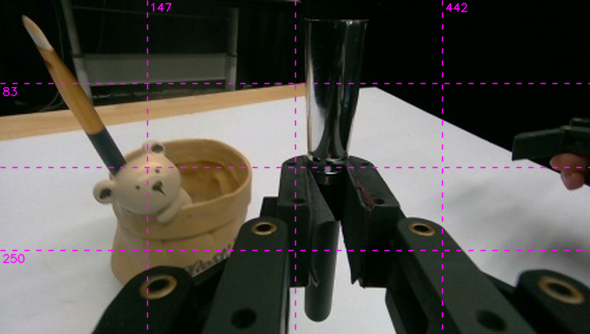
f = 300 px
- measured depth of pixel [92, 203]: 9.5 inches
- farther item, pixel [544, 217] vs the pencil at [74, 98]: Pixel [544, 217]
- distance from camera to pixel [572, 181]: 10.3 inches
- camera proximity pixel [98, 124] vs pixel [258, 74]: Pixel [98, 124]
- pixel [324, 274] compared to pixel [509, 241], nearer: Pixel [324, 274]
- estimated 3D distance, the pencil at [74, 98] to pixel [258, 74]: 81.6 inches
